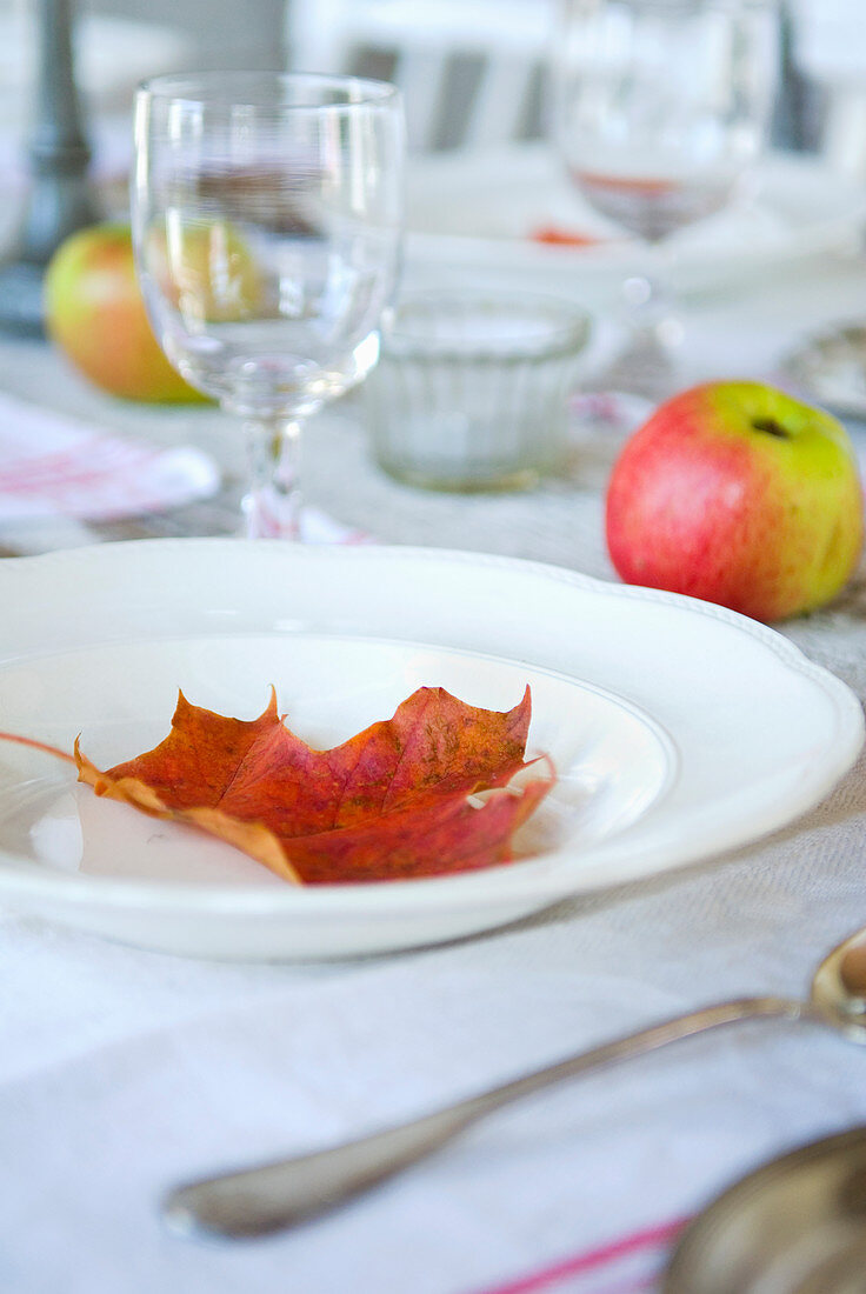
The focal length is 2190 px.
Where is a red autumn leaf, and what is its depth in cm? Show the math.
Position in the image: (344, 788)
Edge pixels: (79, 776), (550, 788)
Apparent span = sqrt((550 - 79)**2 + (788 - 776)**2) = 471 px
True span ~ 10.3 cm
Depth = focal length * true span / apparent span = 2190 * 10.3 / 471 = 47.9 cm
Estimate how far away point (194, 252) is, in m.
0.60
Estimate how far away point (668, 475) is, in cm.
61.3
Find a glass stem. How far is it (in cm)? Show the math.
Position in the image: (272, 479)
Edge pixels: (272, 418), (273, 539)
Apparent span = sqrt((273 - 272)**2 + (539 - 418)**2) = 121 px
True span ~ 3.5 cm
Depth = focal length * true span / apparent span = 2190 * 3.5 / 121 = 63.3 cm
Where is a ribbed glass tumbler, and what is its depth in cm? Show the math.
Position in the image: (475, 389)
Edge pixels: (377, 460), (584, 312)
Apparent span = sqrt((584 - 377)**2 + (460 - 312)**2) = 254 px
True span ~ 8.3 cm
Depth = focal length * true span / apparent span = 2190 * 8.3 / 254 = 71.6 cm
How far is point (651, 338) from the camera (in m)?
0.87
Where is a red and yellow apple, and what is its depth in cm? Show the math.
Position in the image: (738, 501)
Edge pixels: (608, 482), (863, 521)
Apparent span = sqrt((863 - 608)**2 + (521 - 482)**2) = 258 px
True span ~ 7.2 cm
Depth = focal length * true span / apparent span = 2190 * 7.2 / 258 = 61.1 cm
